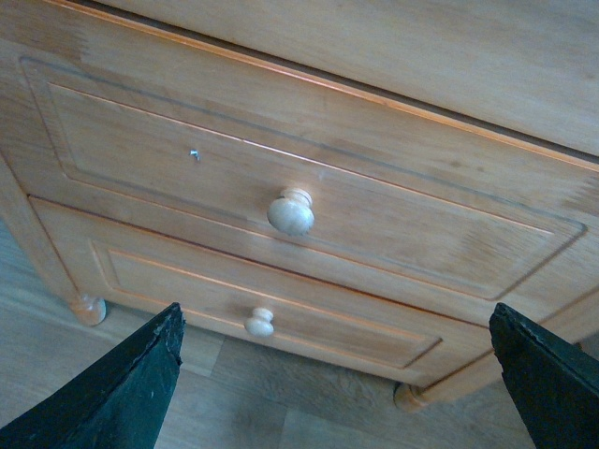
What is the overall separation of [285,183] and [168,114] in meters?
0.069

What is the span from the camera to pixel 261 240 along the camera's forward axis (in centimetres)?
24.5

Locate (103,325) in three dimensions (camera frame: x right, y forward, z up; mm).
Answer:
(-252, 473, -123)

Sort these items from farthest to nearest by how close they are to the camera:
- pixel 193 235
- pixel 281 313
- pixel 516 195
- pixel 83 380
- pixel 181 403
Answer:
pixel 181 403 > pixel 281 313 > pixel 193 235 > pixel 516 195 > pixel 83 380

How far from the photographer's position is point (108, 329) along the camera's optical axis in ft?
1.544

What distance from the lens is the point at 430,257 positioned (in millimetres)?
223

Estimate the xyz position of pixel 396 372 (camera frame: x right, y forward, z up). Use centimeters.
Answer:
(9.6, 37.1, -14.4)

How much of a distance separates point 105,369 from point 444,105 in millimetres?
150

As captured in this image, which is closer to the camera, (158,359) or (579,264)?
(158,359)

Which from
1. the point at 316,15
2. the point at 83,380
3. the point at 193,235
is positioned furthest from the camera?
the point at 193,235

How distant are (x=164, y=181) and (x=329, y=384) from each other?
0.370 metres

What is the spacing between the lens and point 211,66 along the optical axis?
160 millimetres

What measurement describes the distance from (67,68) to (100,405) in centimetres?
17.2

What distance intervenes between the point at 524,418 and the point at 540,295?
17.6cm

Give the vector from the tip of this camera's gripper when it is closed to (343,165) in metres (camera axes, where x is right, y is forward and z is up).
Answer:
(0.013, 0.085, 0.054)

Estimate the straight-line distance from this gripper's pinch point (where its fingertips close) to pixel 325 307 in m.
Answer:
0.201

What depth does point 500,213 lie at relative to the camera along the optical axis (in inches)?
7.39

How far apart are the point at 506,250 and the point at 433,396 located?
26.0 centimetres

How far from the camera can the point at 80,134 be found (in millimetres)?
205

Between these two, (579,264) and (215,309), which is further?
(215,309)

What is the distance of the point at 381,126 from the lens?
165 mm

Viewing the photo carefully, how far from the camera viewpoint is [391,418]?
1.547 ft

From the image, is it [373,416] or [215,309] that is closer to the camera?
[215,309]

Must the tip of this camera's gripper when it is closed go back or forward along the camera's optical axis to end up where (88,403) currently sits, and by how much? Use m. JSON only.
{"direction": "back", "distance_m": 0.038}

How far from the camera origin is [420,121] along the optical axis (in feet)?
0.524

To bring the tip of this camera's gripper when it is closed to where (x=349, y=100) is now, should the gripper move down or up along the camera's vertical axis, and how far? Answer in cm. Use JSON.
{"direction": "up", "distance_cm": 7.8}

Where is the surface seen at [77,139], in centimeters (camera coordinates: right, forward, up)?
(-12.6, 20.8, 5.0)
